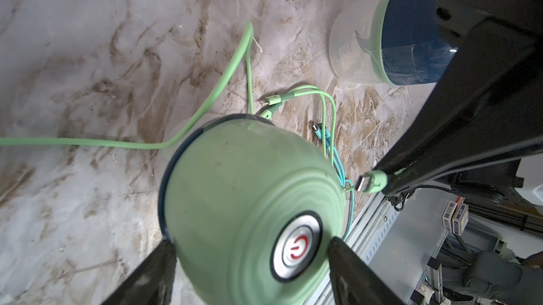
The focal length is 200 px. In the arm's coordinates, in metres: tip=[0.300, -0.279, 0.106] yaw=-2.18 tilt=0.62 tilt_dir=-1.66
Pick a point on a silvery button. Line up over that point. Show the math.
Silvery button: at (295, 247)
Going straight down, the gripper lands at: (251, 248)
Error right in the picture ≈ 0.007 m
Error up in the picture ≈ 0.013 m
Picture right, in the arm's axes = (cos(yaw), sin(yaw)) = (cos(-2.18), sin(-2.18)) = (-0.572, -0.820)
Picture up, in the arm's axes = (-sin(yaw), cos(yaw)) = (0.820, -0.572)
Move = error right * picture right + error up * picture up = 0.007 * (-0.572, -0.820) + 0.013 * (0.820, -0.572) = (0.007, -0.013) m
Goal = tip + move = (0.300, -0.279) + (0.007, -0.013) = (0.307, -0.292) m
Length of the move = sqrt(0.007^2 + (-0.013)^2) = 0.015 m
Lined up before moving (within 0.02 m)? 0.015 < 0.02, so yes
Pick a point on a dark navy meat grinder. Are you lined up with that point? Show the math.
Dark navy meat grinder: at (409, 31)
Going straight down, the gripper lands at: (251, 248)
Error right in the picture ≈ 0.153 m
Error up in the picture ≈ 0.114 m
Picture right, in the arm's axes = (cos(yaw), sin(yaw)) = (cos(-2.18), sin(-2.18)) = (-0.572, -0.820)
Picture up, in the arm's axes = (-sin(yaw), cos(yaw)) = (0.820, -0.572)
Move = error right * picture right + error up * picture up = 0.153 * (-0.572, -0.820) + 0.114 * (0.820, -0.572) = (0.006, -0.191) m
Goal = tip + move = (0.300, -0.279) + (0.006, -0.191) = (0.306, -0.470) m
Length of the move = sqrt(0.006^2 + (-0.191)^2) = 0.191 m
Lined up (within 0.02 m)? 0.191 >= 0.02, so no
